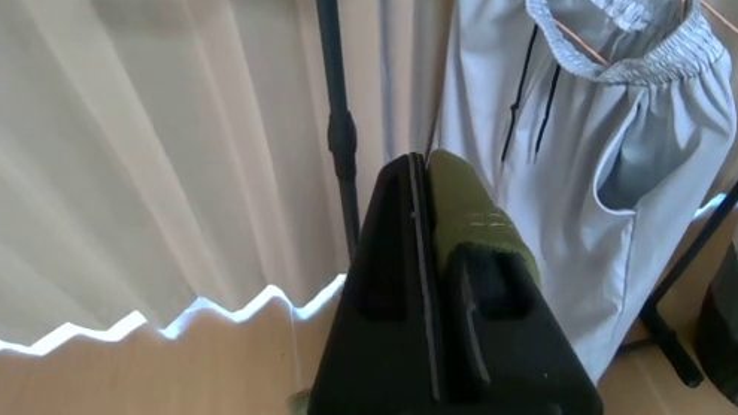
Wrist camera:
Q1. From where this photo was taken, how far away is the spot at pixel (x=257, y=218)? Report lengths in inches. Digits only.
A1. 43.4

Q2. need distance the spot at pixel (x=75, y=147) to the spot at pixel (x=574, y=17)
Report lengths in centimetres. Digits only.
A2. 79.8

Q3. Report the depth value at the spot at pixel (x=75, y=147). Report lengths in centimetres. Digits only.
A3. 83.8

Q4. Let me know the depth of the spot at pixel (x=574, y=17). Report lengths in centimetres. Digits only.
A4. 50.4

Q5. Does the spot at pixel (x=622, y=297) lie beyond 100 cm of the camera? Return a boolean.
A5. False

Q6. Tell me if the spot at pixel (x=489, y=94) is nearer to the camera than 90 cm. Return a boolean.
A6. True

